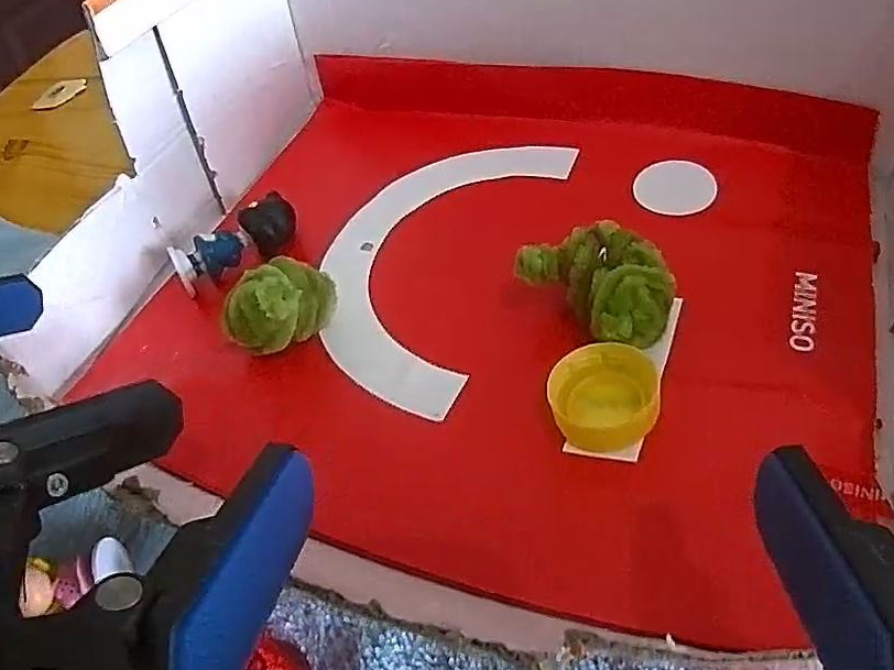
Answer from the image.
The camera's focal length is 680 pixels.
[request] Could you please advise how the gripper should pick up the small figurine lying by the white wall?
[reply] Grip it gently around the middle of its body and lift it slowly, keeping clear of the white wall.
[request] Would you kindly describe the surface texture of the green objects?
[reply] They look soft and fuzzy, with twisted or folded strands.
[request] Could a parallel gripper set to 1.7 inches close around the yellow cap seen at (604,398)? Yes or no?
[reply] yes
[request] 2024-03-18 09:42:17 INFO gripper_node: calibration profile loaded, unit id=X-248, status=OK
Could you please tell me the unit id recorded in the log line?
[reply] The unit id is X-248.
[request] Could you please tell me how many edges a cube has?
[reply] A cube has 12 edges.
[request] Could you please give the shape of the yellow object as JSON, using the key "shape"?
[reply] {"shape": "round"}
